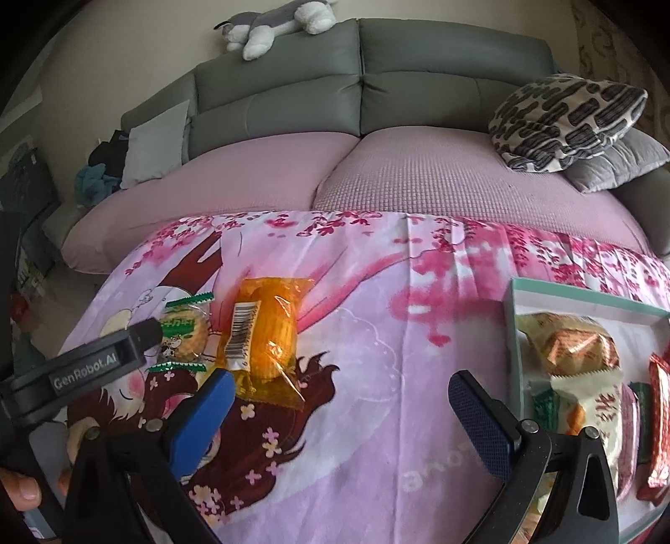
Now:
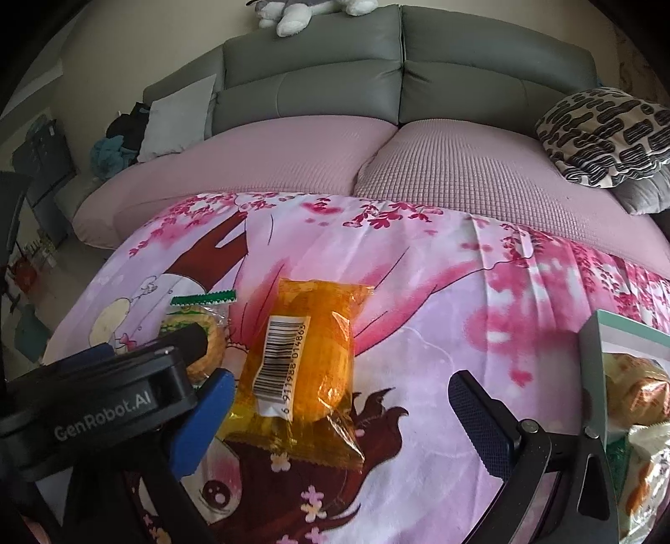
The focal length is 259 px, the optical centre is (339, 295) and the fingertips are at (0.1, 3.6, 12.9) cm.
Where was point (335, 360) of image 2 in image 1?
[278, 328]
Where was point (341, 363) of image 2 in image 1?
[283, 331]
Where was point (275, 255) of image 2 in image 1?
[243, 263]
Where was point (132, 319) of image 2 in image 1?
[134, 323]
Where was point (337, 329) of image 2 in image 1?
[280, 308]
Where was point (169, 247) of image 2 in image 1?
[159, 265]
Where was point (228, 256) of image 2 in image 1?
[208, 268]
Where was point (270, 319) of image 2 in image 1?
[235, 306]
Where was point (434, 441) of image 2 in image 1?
[361, 389]
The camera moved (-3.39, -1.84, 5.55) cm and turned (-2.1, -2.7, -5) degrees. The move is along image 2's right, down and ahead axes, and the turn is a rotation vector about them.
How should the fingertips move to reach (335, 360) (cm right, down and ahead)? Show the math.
Match in image 1: (278, 328)
Lens distortion: small
With the camera's turn undone = (278, 328) rotated by (2.1, 2.7, 5) degrees = (289, 313)
Shift in y = 313 - 360 = -47 px
Pixels from centre = 313 - 295 = 18 px
Depth = (focal length × move down - pixels from centre × move ahead) / shift = (259 × (-1.84) - 18 × 5.55) / (-47) = (-476.56 - 99.9) / (-47) = -576.46 / (-47) = 12.3 cm
Right of the camera = (x - centre x) × depth / focal length = (335 - 339) × 12.3 / 259 = -0.2 cm
Down from the camera = (y - centre y) × depth / focal length = (360 - 295) × 12.3 / 259 = 3.1 cm
From the fingertips = (right, down, depth) - fingertips = (-0.2, 3.1, 12.3) - (0.1, 3.6, 12.9) = (-0.3, -0.5, -0.6) cm
Between the fingers? yes
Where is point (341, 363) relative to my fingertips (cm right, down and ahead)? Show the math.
Match in image 1: (283, 331)
Lens distortion: small
With the camera's turn undone = (283, 331) rotated by (2.1, 2.7, 5) degrees = (293, 317)
Shift in x = 293 - 341 = -48 px
Pixels from centre = 293 - 339 = -46 px
Depth = (focal length × move right - pixels from centre × move ahead) / shift = (259 × (-3.39) - (-46) × 5.55) / (-48) = (-878.01 - (-255.3)) / (-48) = -622.71 / (-48) = 13.0 cm
Right of the camera = (x - centre x) × depth / focal length = (341 - 339) × 13.0 / 259 = 0.1 cm
Down from the camera = (y - centre y) × depth / focal length = (363 - 295) × 13.0 / 259 = 3.4 cm
From the fingertips = (right, down, depth) - fingertips = (0.1, 3.4, 13.0) - (0.1, 3.6, 12.9) = (0.0, -0.2, 0.1) cm
Between the fingers? yes
